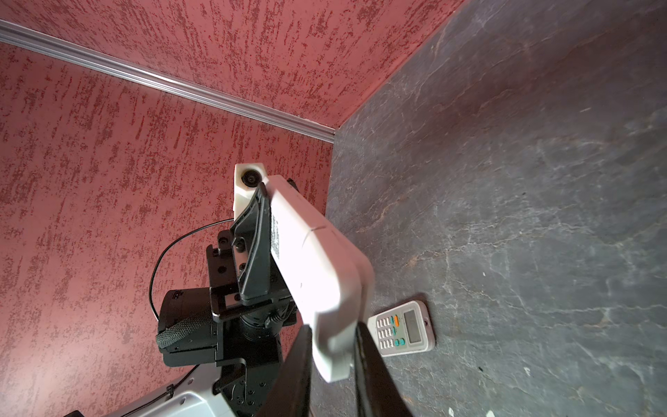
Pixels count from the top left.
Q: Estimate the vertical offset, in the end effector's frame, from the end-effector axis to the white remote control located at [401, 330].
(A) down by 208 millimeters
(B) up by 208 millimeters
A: A
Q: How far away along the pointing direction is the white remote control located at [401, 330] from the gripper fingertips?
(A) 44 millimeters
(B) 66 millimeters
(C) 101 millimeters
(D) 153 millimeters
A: D
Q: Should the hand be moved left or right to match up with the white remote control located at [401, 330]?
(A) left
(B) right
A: B
